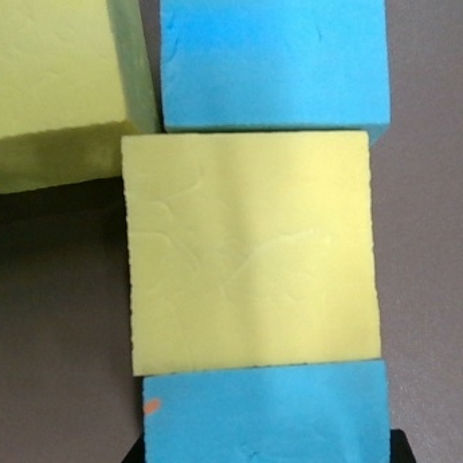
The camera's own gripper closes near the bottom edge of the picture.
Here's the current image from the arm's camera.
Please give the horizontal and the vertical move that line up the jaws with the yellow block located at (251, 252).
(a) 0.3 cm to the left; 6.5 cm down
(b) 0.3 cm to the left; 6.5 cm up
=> b
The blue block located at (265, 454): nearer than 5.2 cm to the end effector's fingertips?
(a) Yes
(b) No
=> a
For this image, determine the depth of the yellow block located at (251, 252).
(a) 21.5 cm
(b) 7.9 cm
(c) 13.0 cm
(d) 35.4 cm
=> c
